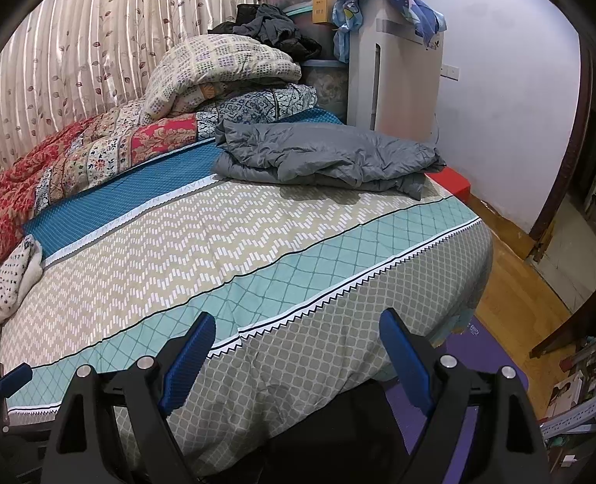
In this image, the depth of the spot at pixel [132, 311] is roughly 275 millimetres.
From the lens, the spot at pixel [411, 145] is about 420 millimetres away.
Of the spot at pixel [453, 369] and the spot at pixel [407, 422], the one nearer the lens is the spot at pixel [453, 369].
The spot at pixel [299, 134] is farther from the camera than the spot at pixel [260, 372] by 232 millimetres.
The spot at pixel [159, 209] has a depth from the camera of 452 millimetres.
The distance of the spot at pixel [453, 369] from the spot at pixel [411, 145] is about 467 millimetres.
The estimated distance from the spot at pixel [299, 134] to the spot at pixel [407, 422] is 857 millimetres.
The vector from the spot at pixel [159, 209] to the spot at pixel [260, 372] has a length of 409 millimetres.
